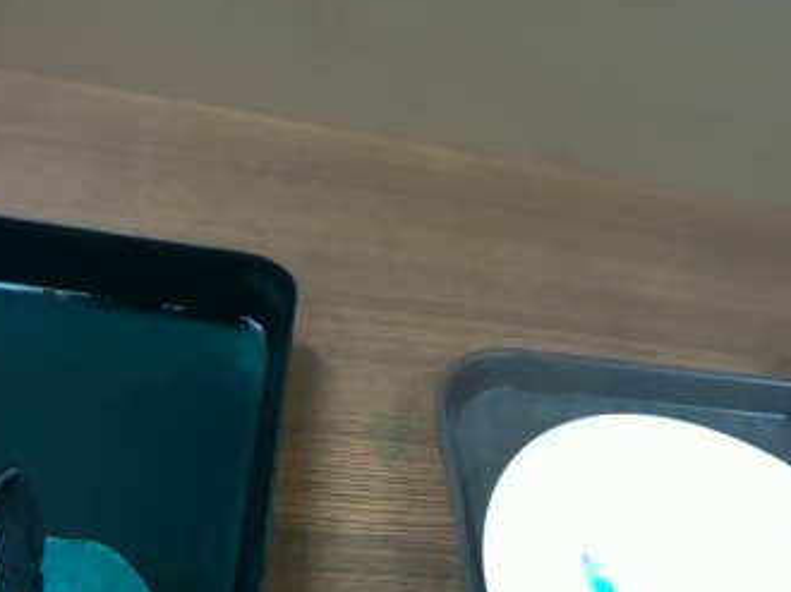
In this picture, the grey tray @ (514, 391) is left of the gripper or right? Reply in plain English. The side of the gripper that the grey tray is on is the right.
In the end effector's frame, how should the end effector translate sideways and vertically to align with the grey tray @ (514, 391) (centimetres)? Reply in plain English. To center the grey tray @ (514, 391) on the tool axis, the gripper moves 4.2 centimeters right and 16.7 centimeters down.
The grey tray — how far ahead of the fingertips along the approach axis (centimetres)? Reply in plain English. Counting only the direction the gripper points, the grey tray is ahead of the jaw tips by 23.7 centimeters.
